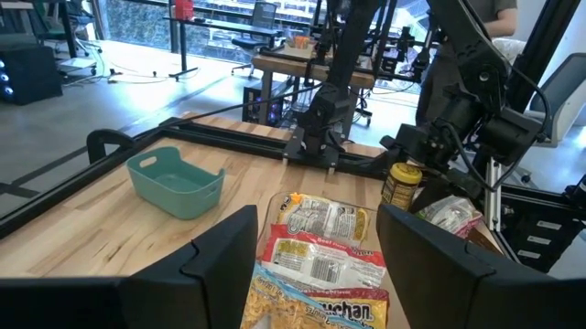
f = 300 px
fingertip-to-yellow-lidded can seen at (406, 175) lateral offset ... 16.9 cm right
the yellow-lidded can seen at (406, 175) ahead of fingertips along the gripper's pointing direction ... 35.2 cm
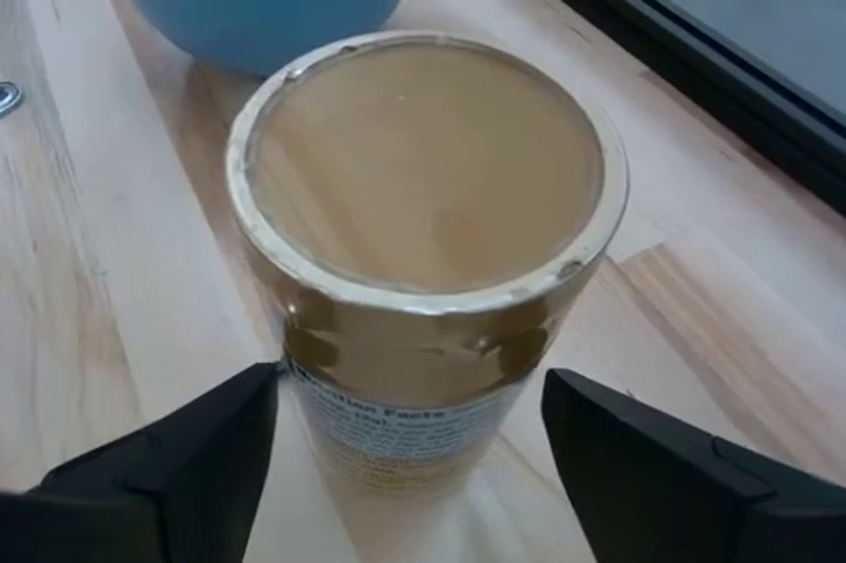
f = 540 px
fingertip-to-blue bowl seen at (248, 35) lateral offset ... 5.7 cm left
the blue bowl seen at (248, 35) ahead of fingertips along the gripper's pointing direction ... 14.1 cm
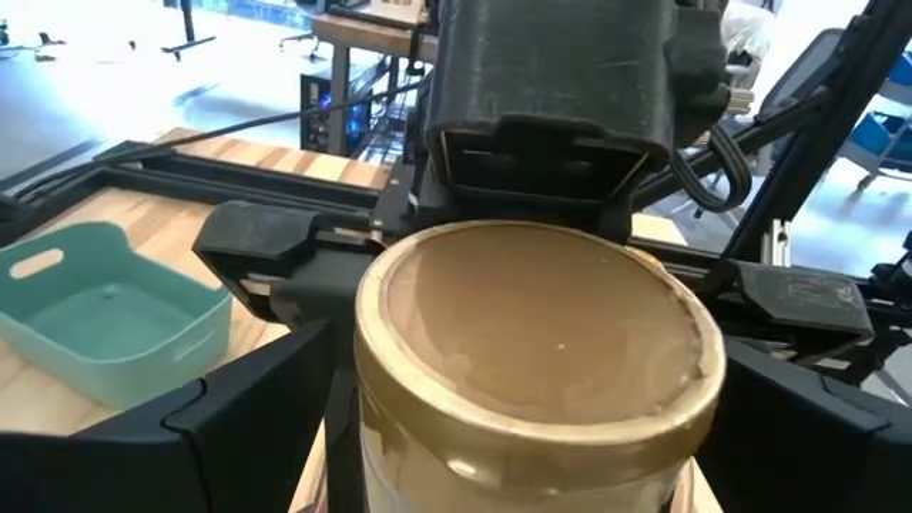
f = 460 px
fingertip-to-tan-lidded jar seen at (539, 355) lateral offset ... 0.3 cm right
